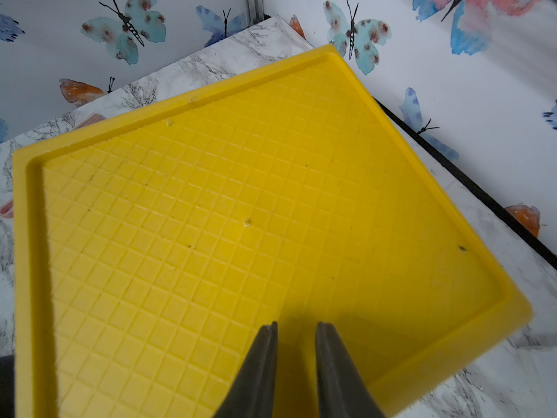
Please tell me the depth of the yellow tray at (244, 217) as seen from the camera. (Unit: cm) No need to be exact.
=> 13cm
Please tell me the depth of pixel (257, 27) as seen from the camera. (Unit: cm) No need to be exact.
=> 52cm
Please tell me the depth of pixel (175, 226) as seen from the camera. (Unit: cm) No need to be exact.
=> 12cm
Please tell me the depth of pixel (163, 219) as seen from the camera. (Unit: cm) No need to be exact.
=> 13cm
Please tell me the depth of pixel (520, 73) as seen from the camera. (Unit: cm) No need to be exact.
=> 25cm
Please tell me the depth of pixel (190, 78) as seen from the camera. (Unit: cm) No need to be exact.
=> 46cm
